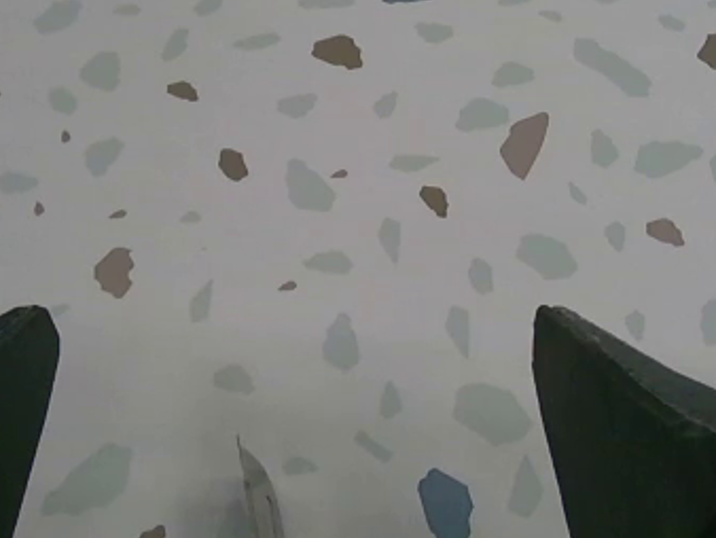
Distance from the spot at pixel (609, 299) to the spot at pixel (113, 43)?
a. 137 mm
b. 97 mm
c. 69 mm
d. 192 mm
d
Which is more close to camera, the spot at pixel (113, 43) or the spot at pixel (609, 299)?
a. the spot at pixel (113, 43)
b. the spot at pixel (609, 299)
b
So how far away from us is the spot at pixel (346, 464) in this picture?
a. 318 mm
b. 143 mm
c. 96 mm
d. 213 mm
d
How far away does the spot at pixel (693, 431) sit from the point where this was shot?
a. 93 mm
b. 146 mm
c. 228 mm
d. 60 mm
a
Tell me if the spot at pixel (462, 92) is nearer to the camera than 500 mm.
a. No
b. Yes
b
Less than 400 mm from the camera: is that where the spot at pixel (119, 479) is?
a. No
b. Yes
b
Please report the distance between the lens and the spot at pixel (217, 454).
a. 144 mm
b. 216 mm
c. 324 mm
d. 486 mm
b
